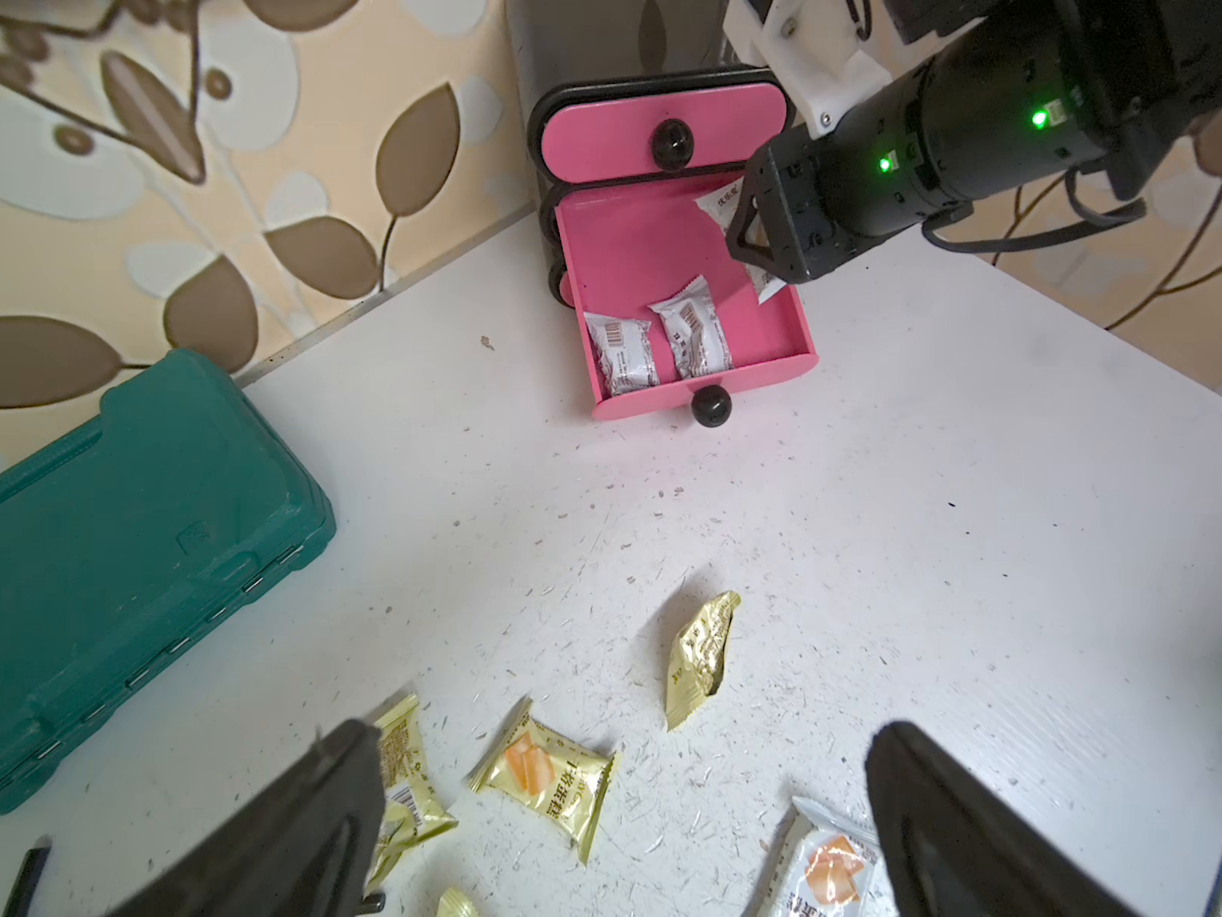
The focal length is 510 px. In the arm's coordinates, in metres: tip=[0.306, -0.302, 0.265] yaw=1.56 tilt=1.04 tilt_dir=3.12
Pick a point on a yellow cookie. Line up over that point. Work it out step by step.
Yellow cookie: at (544, 782)
Where the gripper would land: (621, 786)
Offset right in the image: about -0.044 m
Offset up in the image: about 0.002 m
Image right, in the arm's axes = (cos(yaw), sin(yaw)) = (cos(1.56), sin(1.56)) = (0.011, 1.000)
Image up, in the arm's axes = (-sin(yaw), cos(yaw)) = (-1.000, 0.011)
Move = offset right * image right + offset up * image up = -0.044 * (0.011, 1.000) + 0.002 * (-1.000, 0.011) = (-0.002, -0.044) m
Goal = tip + move = (0.306, -0.302) + (-0.002, -0.044) = (0.304, -0.346) m
Distance to move = sqrt((-0.002)^2 + (-0.044)^2) = 0.044 m
Lined up before moving (within 0.02 m)? 0.044 >= 0.02, so no
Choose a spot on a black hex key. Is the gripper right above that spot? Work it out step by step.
Black hex key: at (25, 877)
Where the gripper would land: (621, 786)
Offset right in the image: about -0.325 m
Offset up in the image: about -0.040 m
Image right, in the arm's axes = (cos(yaw), sin(yaw)) = (cos(1.56), sin(1.56)) = (0.011, 1.000)
Image up, in the arm's axes = (-sin(yaw), cos(yaw)) = (-1.000, 0.011)
Move = offset right * image right + offset up * image up = -0.325 * (0.011, 1.000) + (-0.040) * (-1.000, 0.011) = (0.036, -0.325) m
Goal = tip + move = (0.306, -0.302) + (0.036, -0.325) = (0.342, -0.627) m
Distance to move = sqrt(0.036^2 + (-0.325)^2) = 0.327 m
Lined up (within 0.02 m)? 0.327 >= 0.02, so no
